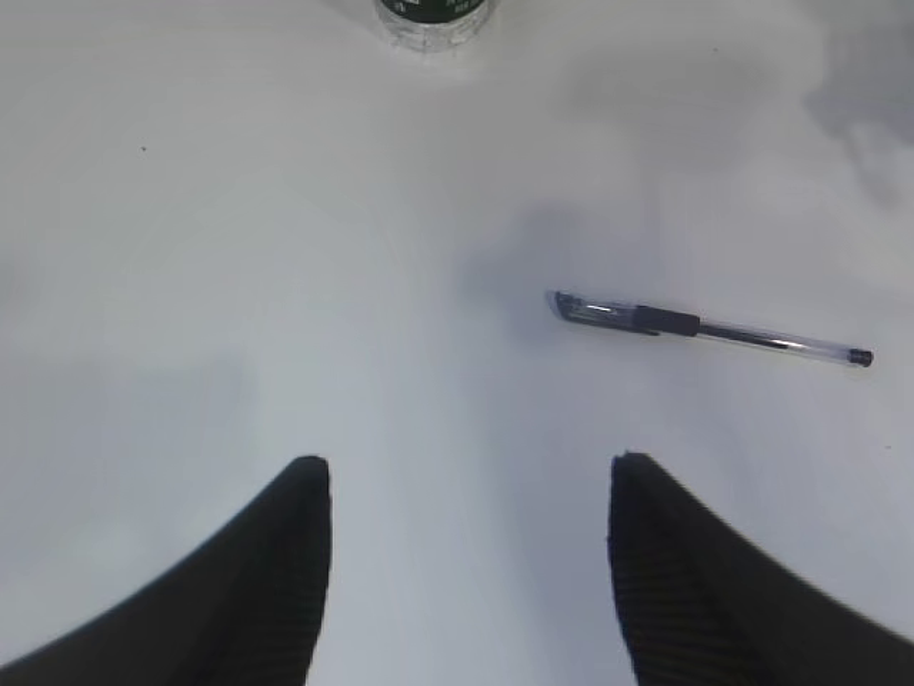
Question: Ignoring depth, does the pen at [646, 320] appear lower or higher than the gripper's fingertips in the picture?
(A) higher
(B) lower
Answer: A

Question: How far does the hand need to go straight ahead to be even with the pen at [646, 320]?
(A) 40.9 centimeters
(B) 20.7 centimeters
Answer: B

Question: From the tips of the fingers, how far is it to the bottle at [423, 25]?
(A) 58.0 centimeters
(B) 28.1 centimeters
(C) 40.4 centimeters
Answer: B

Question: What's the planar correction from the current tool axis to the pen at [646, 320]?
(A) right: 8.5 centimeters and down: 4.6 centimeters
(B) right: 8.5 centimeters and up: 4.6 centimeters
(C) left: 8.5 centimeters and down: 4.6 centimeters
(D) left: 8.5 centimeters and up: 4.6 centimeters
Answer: A

